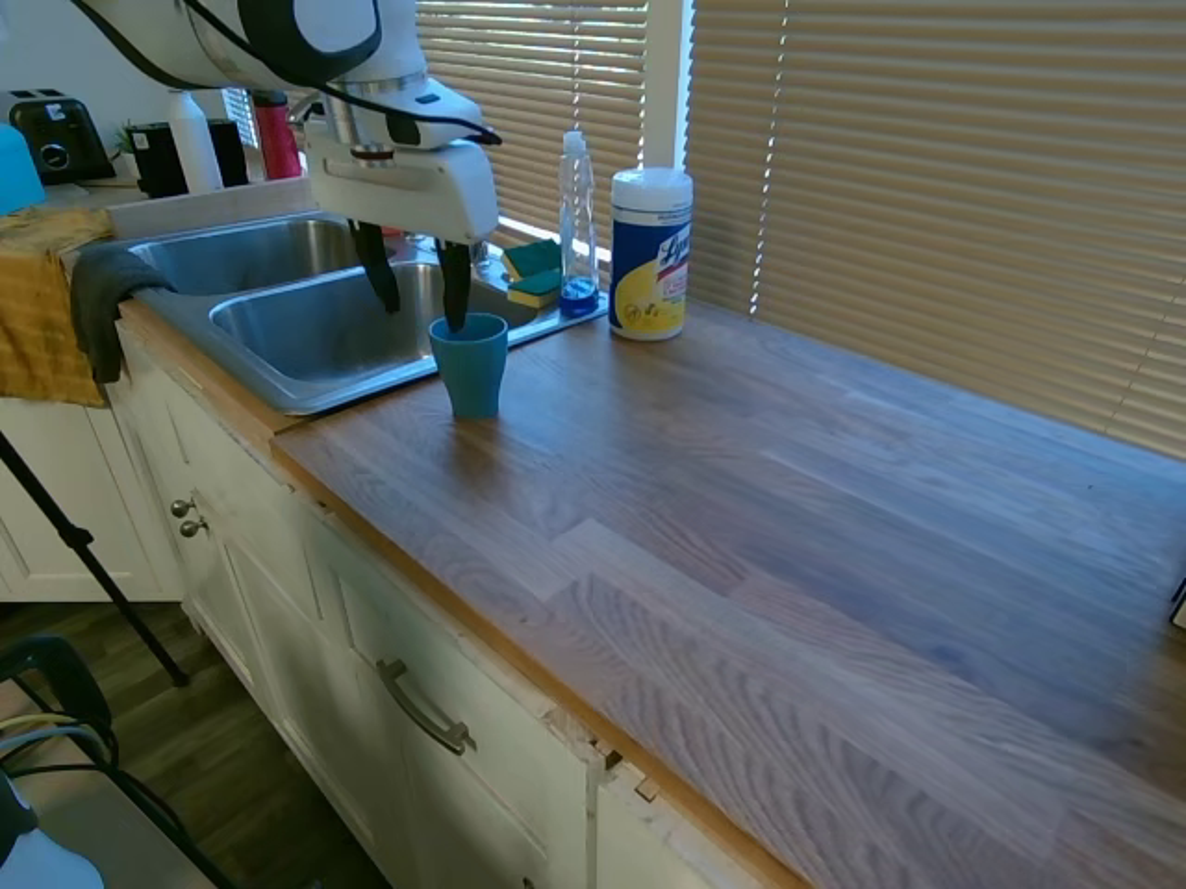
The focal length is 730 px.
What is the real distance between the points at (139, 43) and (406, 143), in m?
0.182
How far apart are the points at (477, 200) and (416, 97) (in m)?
0.088
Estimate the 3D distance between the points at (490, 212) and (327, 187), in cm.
17.6
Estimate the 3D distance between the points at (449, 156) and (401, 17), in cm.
10.2
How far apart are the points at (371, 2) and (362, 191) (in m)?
0.172
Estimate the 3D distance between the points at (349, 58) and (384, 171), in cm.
12.8
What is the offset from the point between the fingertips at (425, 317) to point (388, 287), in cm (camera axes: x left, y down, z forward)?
3.7, -2.9, 0.1
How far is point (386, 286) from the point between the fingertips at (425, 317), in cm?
4.9
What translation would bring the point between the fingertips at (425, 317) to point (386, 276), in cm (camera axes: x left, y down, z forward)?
3.7, -3.9, -0.5
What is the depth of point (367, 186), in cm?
63.1
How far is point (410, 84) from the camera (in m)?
0.562
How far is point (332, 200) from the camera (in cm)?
66.7
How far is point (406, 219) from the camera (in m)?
0.625
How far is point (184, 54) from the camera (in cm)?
48.7
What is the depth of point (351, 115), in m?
0.563
